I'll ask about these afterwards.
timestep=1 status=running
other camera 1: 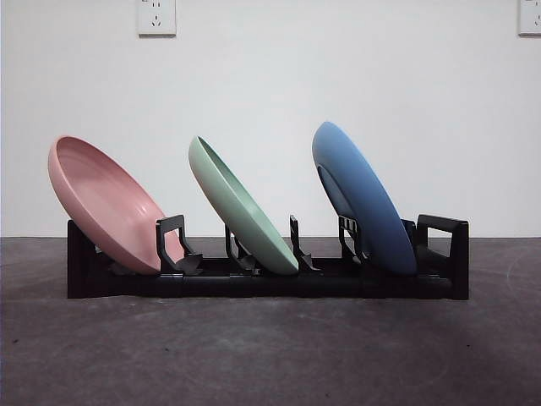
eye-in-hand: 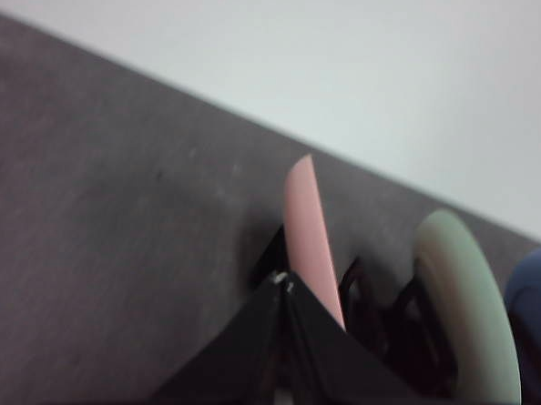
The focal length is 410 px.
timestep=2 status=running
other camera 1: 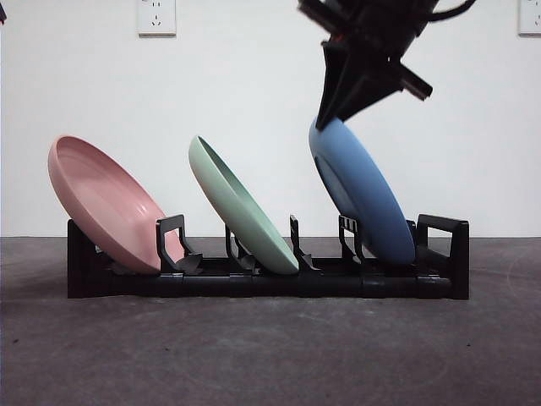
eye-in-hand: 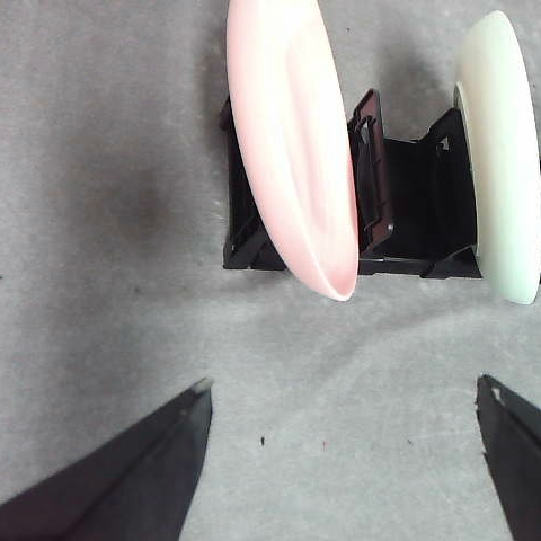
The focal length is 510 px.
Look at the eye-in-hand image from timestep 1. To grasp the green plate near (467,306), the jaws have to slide right.
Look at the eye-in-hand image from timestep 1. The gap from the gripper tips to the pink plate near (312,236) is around 0.14 m.
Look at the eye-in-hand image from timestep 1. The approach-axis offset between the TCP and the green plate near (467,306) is 0.16 m.
